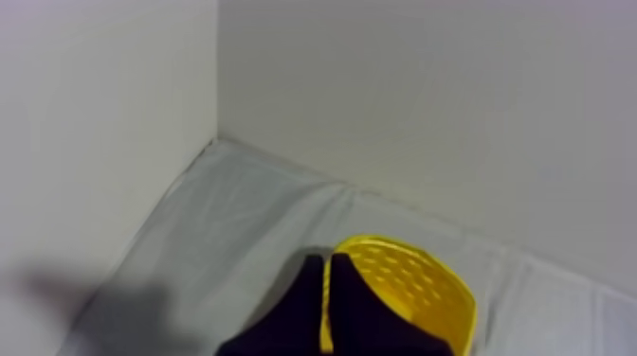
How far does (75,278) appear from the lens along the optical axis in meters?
0.381

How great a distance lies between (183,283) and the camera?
478 mm

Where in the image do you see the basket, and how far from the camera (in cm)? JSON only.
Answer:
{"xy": [407, 285], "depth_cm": 48.4}

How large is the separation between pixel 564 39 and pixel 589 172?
229mm

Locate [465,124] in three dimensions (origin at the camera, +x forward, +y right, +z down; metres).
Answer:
(0.506, 0.217, -0.083)

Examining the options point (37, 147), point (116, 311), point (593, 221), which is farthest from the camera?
point (593, 221)

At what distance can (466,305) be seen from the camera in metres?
0.406

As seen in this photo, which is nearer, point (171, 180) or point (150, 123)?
point (150, 123)

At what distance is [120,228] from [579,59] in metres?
0.671

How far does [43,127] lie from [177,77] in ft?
0.779

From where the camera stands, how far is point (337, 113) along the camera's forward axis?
571 mm

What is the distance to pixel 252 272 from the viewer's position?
19.98 inches

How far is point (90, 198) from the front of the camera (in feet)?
1.236

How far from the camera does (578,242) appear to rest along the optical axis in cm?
56.2

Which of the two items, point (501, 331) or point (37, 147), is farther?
point (501, 331)

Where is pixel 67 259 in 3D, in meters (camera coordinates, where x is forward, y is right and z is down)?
(0.359, -0.302, 0.095)

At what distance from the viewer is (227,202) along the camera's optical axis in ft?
1.907

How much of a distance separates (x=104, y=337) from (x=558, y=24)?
718 mm
